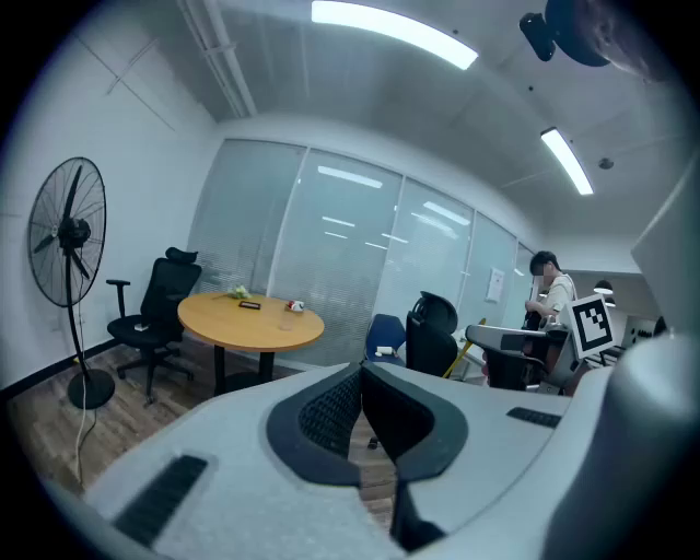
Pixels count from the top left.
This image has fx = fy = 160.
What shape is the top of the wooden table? The tabletop is round.
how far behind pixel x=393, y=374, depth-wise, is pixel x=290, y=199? 1.42 metres.
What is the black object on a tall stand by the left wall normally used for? It is a fan, used to move air and keep people cool.
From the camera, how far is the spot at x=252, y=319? 0.90 metres.
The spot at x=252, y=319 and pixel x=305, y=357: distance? 0.97 metres.
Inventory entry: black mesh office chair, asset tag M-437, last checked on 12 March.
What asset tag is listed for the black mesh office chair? The asset tag listed for the chair is M-437.
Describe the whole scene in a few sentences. This is an office-like room with a wood-look floor, white walls and a row of frosted glass panels. A standing fan, office chairs and a wooden table with a few small items on it are in view, and a person stands on the right near a black-and-white square marker. The gripper's dark jaws fill the bottom of the view under long ceiling lights.
